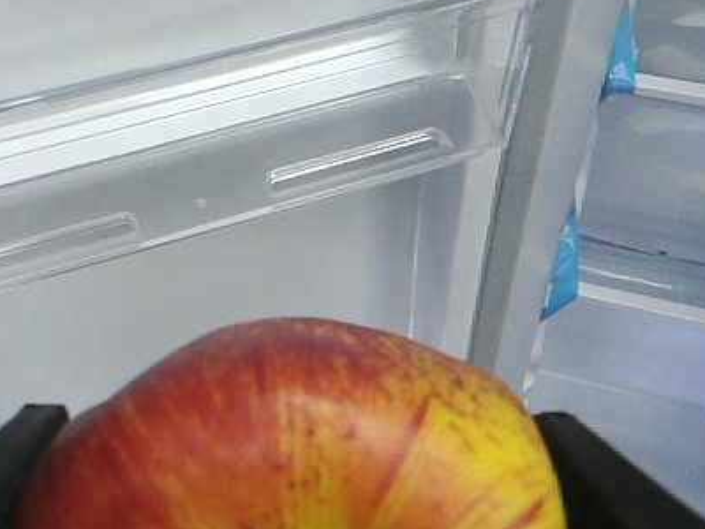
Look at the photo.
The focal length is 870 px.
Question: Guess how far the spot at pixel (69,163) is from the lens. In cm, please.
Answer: The camera is 36.1 cm from the spot at pixel (69,163).

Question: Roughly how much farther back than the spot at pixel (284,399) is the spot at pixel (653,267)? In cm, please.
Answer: Depth difference is 117.7 cm.

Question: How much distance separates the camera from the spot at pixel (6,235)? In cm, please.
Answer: Estimated at 33.7 cm.

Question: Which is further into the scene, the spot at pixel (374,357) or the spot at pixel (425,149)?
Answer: The spot at pixel (425,149) is further.

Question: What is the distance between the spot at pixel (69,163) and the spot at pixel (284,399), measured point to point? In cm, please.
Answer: 29.5 cm

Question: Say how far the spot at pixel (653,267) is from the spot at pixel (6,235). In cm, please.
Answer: The distance is about 108.8 cm.

